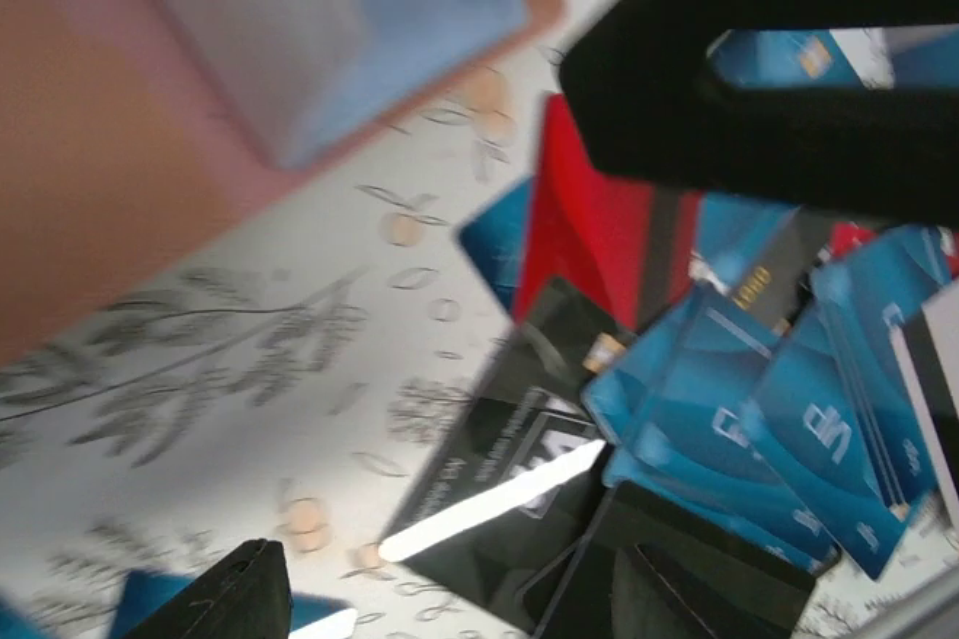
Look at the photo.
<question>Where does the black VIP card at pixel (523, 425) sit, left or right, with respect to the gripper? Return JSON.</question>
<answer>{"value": "right"}</answer>
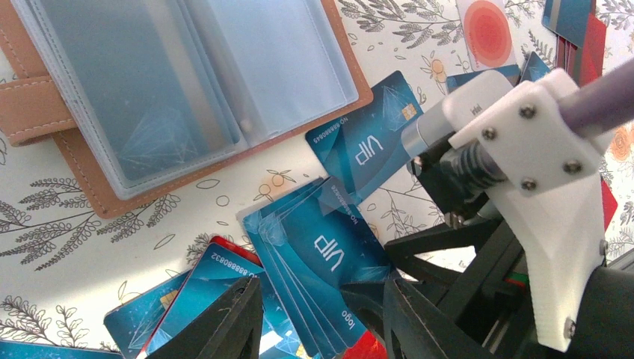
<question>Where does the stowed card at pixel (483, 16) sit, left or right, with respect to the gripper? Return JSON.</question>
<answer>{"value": "right"}</answer>
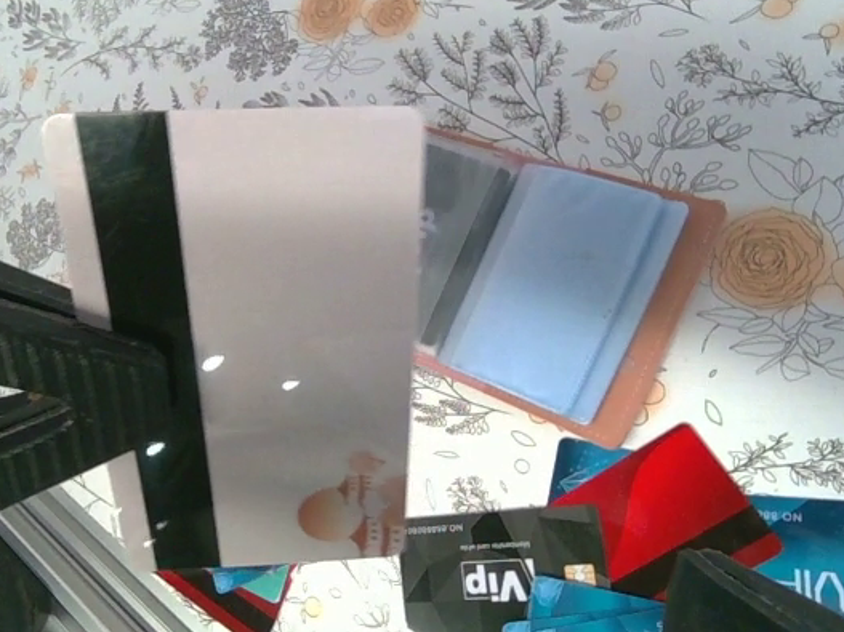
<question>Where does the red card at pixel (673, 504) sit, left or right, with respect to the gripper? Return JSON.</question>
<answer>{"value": "right"}</answer>
